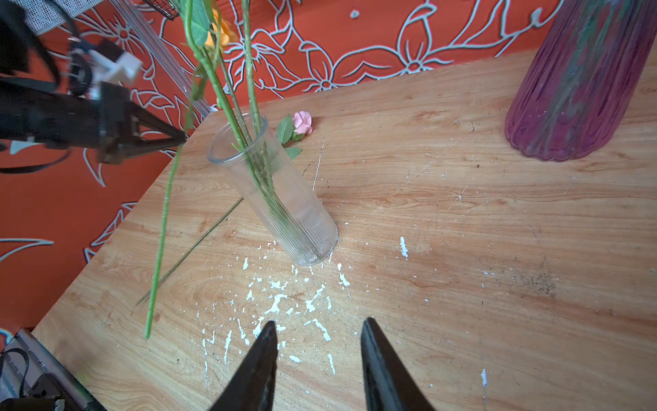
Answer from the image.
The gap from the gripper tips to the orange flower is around 202 mm.
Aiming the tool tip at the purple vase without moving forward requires 278 mm right and 58 mm up.
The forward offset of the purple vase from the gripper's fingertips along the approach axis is 205 mm.
